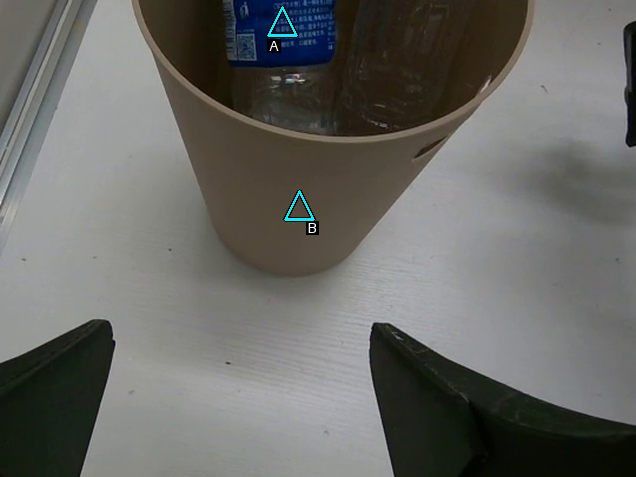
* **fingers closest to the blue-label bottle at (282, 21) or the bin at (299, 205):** The bin
